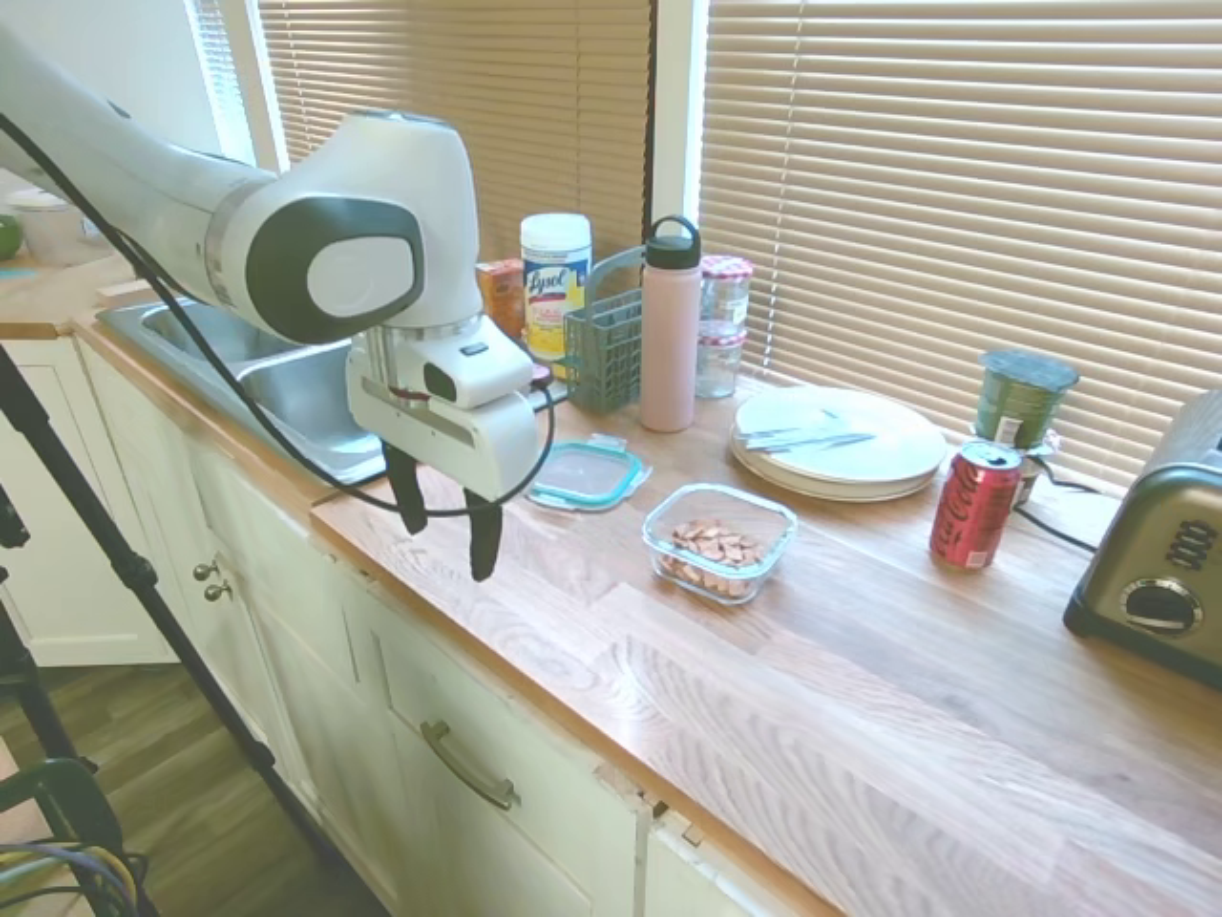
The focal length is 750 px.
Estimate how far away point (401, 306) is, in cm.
46.1
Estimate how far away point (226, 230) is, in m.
0.418
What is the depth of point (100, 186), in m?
0.422
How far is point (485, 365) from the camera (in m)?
0.509
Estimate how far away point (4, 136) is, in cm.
37.4
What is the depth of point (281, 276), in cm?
40.6
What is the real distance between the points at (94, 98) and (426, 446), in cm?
28.9
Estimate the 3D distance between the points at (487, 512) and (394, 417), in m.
0.108
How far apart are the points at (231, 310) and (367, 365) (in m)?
0.143
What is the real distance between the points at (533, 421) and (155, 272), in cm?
26.3
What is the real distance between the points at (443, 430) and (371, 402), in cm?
9.5
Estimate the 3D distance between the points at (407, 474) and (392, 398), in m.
0.077
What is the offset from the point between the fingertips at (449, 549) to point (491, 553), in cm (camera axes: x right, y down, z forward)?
4.2, -0.1, -3.4
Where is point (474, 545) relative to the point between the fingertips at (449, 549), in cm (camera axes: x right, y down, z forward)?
3.1, -0.9, -5.1
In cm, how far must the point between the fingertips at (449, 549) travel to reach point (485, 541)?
6.5
